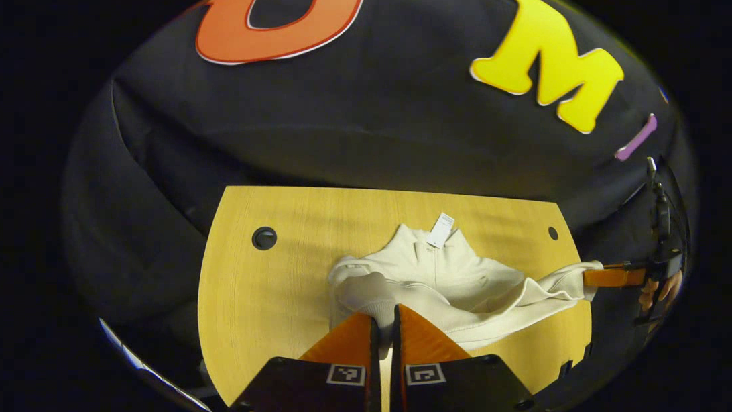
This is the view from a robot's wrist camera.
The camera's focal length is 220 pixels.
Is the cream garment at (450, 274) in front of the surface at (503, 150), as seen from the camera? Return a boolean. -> True
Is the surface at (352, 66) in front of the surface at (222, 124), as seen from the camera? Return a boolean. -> True
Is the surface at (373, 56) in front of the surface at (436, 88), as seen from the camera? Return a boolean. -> True
